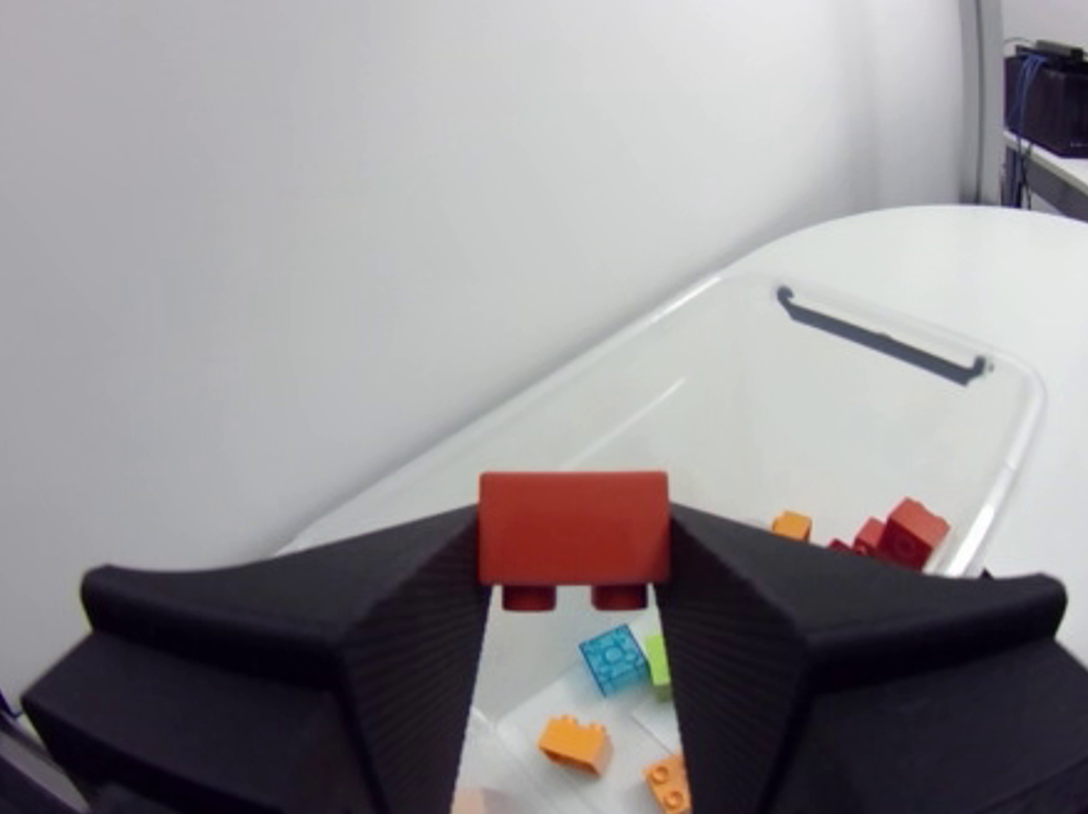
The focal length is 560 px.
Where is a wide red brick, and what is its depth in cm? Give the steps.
Pixel: (575, 529)
Edges: (573, 472), (573, 584)
Size in pixels = 584 - 472 = 112 px
Physical size ≈ 2.0 cm
Depth = focal length * physical size / size in pixels = 560 * 2.0 / 112 = 10.0 cm
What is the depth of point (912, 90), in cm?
91.1
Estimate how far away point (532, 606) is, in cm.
9.3
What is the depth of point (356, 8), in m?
0.34
